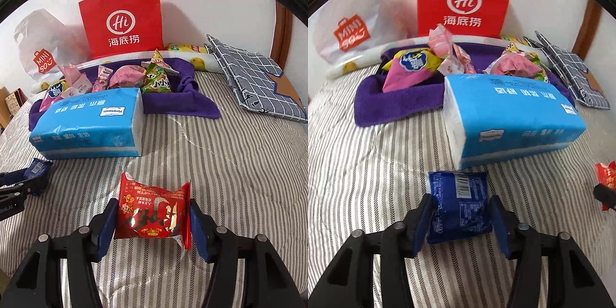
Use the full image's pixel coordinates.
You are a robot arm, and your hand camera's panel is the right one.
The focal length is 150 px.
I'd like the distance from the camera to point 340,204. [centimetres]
Approximately 10.6cm
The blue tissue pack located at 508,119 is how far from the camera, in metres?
Approximately 0.104m
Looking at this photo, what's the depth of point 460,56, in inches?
Approximately 8.7in
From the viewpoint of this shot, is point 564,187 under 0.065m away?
No
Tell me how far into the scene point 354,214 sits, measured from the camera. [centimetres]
Approximately 10.4cm
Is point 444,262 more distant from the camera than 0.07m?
Yes
